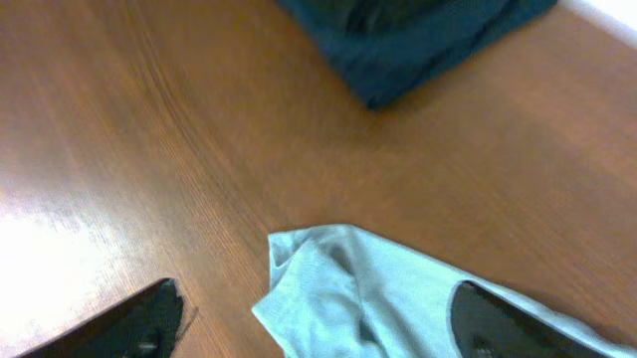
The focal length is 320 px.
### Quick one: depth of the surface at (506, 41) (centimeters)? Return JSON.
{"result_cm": 35.8}

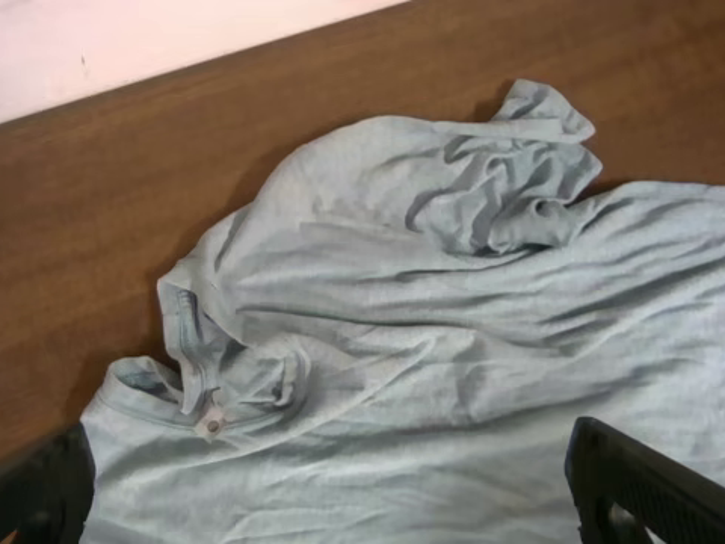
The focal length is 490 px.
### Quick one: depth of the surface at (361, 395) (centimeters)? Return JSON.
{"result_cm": 31.1}

